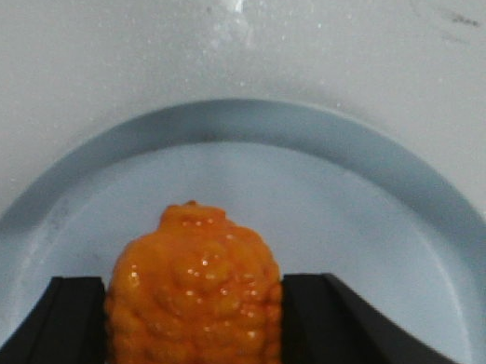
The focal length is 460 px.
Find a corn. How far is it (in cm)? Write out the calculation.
Location: (193, 303)
Edges: (106, 311), (280, 311)
Size in pixels = 280 - 106 = 174 px
Physical size ≈ 4.1 cm
Distance = focal length * physical size / size in pixels = 460 * 4.1 / 174 = 10.8 cm
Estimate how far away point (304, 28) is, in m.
0.165
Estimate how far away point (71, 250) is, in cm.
15.9
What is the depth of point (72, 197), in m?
0.158
